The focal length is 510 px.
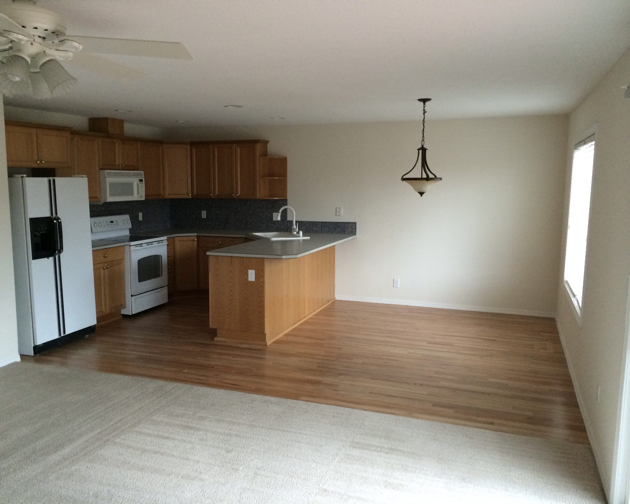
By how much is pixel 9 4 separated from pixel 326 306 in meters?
5.05

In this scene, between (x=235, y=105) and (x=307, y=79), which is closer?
(x=307, y=79)

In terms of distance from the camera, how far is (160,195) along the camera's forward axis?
6.91 metres

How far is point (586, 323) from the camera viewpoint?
3.56 m

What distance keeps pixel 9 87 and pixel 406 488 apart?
256 cm

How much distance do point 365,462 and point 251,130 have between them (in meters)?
5.14

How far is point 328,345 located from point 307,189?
260 cm

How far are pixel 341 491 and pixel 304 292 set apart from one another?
3.33 meters

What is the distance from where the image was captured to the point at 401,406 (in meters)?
3.55

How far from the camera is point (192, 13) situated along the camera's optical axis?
7.31 ft

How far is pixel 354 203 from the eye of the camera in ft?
21.7

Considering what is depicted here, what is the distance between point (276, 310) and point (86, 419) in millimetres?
2135

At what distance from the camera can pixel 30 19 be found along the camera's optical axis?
188cm

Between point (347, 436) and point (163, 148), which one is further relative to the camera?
point (163, 148)

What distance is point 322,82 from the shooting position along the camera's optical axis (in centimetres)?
375

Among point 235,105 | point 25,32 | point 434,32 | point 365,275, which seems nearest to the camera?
point 25,32

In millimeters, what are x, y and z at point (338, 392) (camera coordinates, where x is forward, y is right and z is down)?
(3793, 171, 1033)

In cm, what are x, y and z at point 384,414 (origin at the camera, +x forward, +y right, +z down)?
(343, 46, 108)

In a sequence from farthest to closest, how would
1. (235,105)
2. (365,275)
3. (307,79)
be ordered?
1. (365,275)
2. (235,105)
3. (307,79)

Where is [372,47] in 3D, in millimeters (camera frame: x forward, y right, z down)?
(2764, 311, -1099)

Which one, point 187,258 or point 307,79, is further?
point 187,258

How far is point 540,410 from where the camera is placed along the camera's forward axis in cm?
350

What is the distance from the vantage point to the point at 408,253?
21.1 feet
